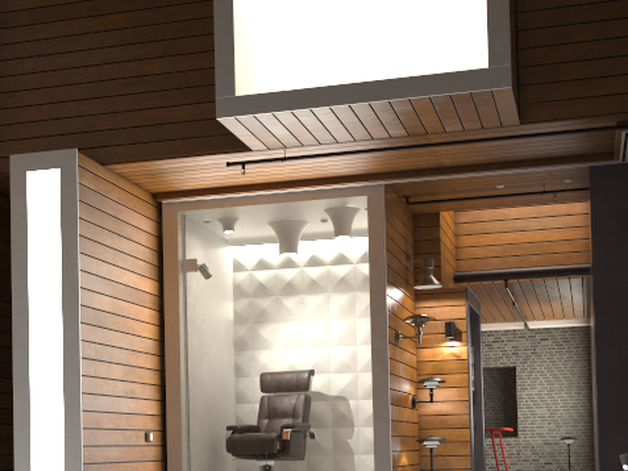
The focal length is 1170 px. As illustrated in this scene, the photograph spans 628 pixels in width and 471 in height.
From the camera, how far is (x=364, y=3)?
32.7 feet

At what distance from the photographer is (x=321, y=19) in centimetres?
1002

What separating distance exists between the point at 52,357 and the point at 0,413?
1.39 m

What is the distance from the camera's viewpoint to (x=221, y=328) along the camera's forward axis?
1159 cm

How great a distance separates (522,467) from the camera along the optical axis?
1874cm

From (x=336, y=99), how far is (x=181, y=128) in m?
1.72

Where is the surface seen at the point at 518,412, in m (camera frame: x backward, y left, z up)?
(-18.92, -3.31, -2.87)

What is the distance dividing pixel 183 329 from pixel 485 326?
26.5 feet

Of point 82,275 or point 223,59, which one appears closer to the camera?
point 223,59

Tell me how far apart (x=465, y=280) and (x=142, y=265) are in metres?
4.06

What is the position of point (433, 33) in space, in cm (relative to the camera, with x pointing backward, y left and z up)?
(-979, -95, 160)

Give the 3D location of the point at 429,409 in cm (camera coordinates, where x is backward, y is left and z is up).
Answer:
(-1146, -114, -171)

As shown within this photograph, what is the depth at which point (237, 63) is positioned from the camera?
8353 millimetres

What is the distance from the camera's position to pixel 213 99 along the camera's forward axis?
9283 mm

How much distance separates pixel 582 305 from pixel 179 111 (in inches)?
303

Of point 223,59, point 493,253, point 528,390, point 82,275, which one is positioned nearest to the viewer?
point 223,59

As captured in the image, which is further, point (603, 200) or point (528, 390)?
point (528, 390)

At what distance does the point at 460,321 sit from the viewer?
11545mm

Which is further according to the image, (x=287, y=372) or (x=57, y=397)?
(x=287, y=372)

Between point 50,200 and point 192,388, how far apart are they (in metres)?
2.52

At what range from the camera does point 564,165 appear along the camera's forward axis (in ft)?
31.9

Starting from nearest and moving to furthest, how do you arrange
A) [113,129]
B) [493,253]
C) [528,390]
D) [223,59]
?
[223,59] < [113,129] < [493,253] < [528,390]

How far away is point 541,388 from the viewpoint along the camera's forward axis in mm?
18895
